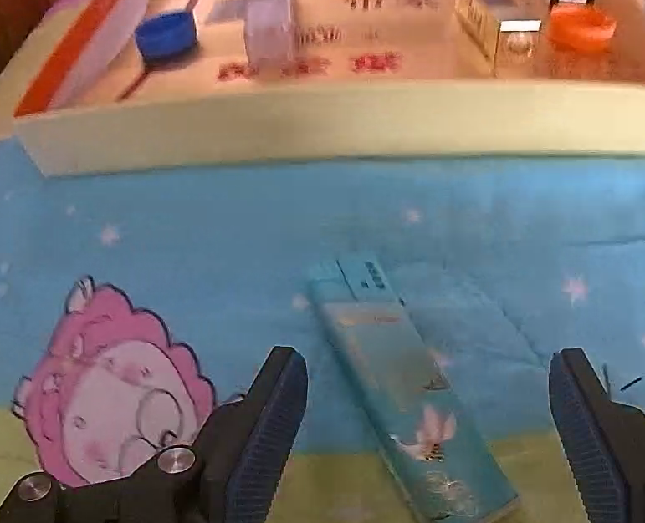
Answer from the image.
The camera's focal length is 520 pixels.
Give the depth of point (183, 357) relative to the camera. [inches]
Looks like 5.8 in.

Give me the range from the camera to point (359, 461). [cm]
Approximately 12.6 cm.

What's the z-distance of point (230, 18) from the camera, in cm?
Looks like 23.8 cm.

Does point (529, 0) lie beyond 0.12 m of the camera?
Yes

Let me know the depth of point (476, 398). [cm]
Close to 13.0 cm.

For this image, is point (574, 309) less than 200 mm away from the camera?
Yes

